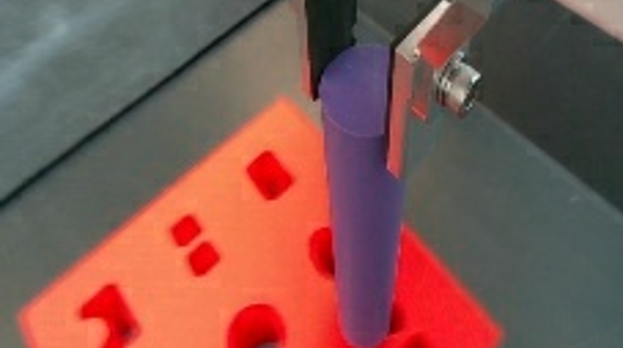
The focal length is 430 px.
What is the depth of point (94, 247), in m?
0.367
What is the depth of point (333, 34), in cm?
14.7
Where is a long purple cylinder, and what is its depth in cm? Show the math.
Location: (366, 198)
Edges: (329, 200), (403, 194)
Size in the image = sqrt((403 - 329)^2 + (200 - 194)^2) = 74 px
Physical size: about 2.8 cm
Depth = focal length * physical size / size in the image = 430 * 2.8 / 74 = 16.3 cm
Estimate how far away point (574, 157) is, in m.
0.380
